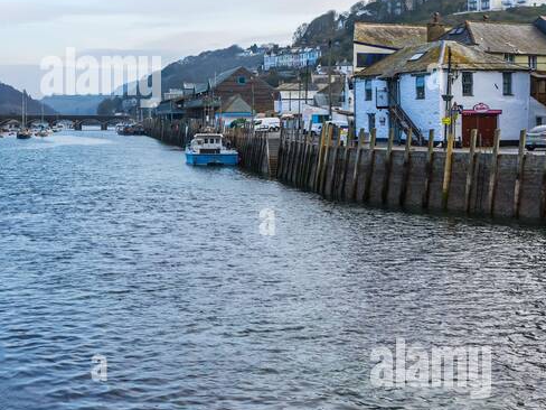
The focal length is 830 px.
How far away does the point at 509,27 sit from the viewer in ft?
258

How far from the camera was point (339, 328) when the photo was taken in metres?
22.4

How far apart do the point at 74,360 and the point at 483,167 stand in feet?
101

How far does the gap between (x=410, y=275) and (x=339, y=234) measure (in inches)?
381

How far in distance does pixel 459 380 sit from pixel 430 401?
66.9 inches

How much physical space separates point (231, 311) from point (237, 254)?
31.5 feet

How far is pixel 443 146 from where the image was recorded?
5667cm

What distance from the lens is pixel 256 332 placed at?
71.4ft

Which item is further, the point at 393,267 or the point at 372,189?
the point at 372,189

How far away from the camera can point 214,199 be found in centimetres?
5556

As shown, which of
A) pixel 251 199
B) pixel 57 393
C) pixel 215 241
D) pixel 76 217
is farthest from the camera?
pixel 251 199

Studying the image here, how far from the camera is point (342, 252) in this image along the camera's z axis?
3407 centimetres

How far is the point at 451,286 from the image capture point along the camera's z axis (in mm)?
27841

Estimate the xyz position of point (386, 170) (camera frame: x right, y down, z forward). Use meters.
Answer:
(6.29, -2.04, 50.30)

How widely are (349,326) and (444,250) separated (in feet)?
42.1

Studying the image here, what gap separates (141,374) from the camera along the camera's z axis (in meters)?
17.8

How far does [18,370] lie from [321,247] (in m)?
19.2

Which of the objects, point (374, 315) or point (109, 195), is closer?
point (374, 315)

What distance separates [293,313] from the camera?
2394cm

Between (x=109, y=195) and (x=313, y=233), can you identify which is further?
(x=109, y=195)

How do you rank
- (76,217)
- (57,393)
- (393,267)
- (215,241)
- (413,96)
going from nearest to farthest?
(57,393), (393,267), (215,241), (76,217), (413,96)

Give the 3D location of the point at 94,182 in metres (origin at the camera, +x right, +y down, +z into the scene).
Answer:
(-15.37, -1.89, 71.10)

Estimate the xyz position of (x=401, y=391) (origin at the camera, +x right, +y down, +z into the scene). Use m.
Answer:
(2.39, 3.61, 17.64)
